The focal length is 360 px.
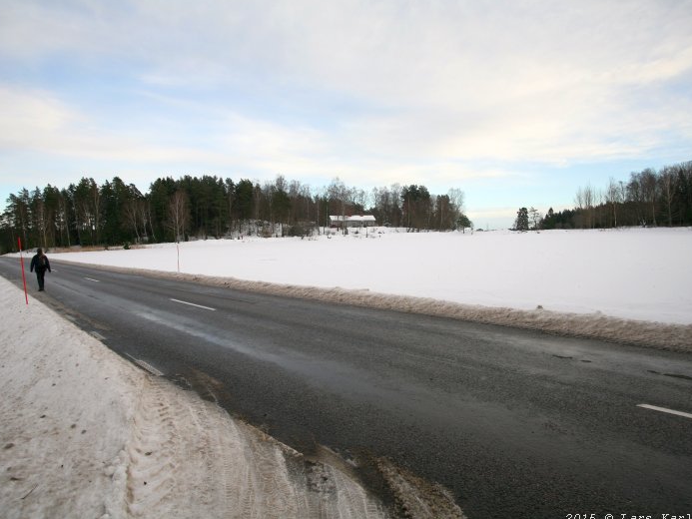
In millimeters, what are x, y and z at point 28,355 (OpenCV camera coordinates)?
(-5859, 1786, 6470)

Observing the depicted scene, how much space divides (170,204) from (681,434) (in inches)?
3001

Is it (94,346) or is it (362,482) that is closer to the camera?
(362,482)

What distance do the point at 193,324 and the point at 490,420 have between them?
7339 mm

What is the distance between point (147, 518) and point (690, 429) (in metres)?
5.00

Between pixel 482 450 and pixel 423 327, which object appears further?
pixel 423 327

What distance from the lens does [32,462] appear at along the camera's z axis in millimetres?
3172

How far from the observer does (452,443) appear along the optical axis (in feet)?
11.7

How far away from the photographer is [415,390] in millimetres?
4814

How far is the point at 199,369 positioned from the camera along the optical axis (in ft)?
18.9

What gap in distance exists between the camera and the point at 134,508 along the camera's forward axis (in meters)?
2.60

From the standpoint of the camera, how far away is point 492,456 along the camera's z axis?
3332mm

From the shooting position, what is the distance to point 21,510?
2.57 meters

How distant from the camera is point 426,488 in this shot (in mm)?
2898

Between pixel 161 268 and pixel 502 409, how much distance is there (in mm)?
29041

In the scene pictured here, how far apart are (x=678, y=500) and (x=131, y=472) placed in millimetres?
4285

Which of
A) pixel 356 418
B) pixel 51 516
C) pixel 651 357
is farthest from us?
pixel 651 357

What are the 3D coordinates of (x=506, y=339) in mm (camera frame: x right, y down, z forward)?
(3146, 1591, 7189)

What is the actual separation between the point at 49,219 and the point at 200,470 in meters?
97.8

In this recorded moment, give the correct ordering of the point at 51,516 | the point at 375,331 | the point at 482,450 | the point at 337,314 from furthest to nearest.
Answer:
1. the point at 337,314
2. the point at 375,331
3. the point at 482,450
4. the point at 51,516

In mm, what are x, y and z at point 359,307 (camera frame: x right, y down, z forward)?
(411, 1508, 11115)

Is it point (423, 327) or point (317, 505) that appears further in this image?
point (423, 327)

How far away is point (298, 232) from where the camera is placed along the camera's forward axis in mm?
72688
